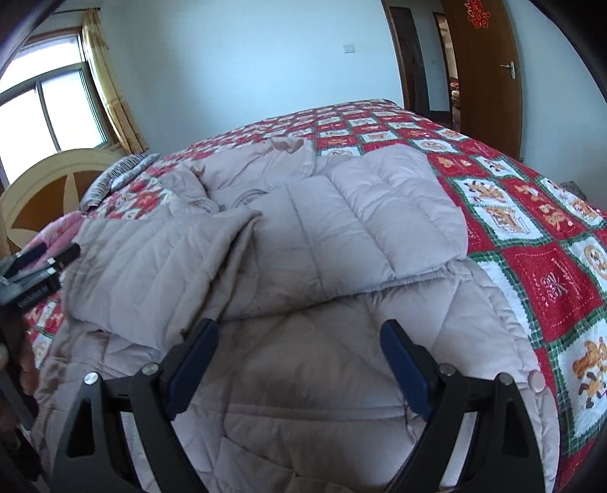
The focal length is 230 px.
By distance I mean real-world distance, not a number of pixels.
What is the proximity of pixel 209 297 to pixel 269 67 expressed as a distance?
7.466ft

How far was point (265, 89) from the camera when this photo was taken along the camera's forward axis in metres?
1.724

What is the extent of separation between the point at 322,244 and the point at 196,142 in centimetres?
249.7

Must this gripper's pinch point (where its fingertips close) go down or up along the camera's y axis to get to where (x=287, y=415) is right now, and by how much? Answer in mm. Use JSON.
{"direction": "down", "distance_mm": 44}

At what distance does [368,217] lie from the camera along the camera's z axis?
0.176 metres

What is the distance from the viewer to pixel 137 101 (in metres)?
1.584

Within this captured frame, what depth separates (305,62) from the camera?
153.4cm

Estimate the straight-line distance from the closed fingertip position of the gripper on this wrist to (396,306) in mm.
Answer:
60

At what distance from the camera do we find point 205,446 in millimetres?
87

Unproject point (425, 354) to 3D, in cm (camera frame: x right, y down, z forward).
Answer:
(4.8, 3.6, 7.3)

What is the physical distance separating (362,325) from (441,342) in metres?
0.049

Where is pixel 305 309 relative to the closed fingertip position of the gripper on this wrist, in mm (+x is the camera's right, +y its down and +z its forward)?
(5, -3, 24)

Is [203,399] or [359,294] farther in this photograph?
[359,294]

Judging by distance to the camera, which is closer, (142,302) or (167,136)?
(142,302)

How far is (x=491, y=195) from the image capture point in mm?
213

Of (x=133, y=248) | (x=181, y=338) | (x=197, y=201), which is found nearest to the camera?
(x=181, y=338)

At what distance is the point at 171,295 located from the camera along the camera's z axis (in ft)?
0.495

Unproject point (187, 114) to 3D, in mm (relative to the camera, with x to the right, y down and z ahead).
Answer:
(-1122, -1484, 1855)

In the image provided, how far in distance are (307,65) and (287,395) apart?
232.1 centimetres

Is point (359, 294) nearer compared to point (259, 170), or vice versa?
point (359, 294)

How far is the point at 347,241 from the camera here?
167 millimetres

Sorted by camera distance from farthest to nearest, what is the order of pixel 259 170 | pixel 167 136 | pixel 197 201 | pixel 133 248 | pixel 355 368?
1. pixel 167 136
2. pixel 259 170
3. pixel 197 201
4. pixel 133 248
5. pixel 355 368

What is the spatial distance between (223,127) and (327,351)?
7.934 feet

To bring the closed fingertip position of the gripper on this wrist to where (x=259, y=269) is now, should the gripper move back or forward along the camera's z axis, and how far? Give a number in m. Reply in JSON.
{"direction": "forward", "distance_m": 0.052}

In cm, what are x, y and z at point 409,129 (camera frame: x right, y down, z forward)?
(27.5, -31.6, 45.6)

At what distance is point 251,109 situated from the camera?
186.2 centimetres

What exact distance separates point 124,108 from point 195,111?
76.4 cm
